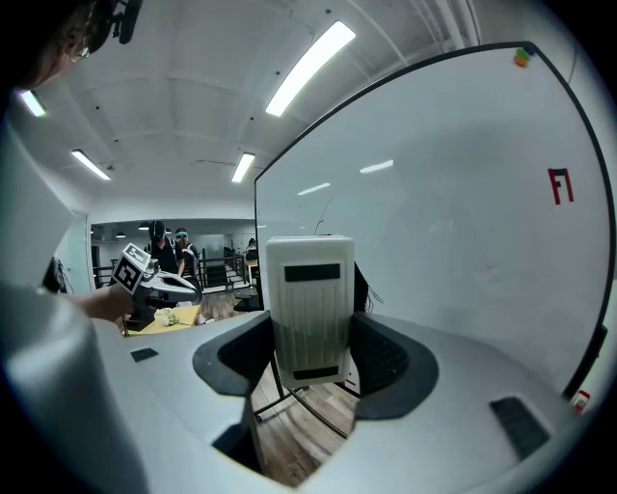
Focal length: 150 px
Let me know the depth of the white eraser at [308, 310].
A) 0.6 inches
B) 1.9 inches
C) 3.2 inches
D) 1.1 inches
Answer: C
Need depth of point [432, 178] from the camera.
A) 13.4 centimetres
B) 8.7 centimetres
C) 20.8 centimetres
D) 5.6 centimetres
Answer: C
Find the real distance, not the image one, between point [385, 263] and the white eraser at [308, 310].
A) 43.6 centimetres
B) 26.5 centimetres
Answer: B
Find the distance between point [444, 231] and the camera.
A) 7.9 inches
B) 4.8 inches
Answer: A
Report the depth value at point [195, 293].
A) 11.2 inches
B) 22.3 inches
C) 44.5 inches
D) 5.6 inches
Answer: A
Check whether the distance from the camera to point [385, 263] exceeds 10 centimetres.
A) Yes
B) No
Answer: A
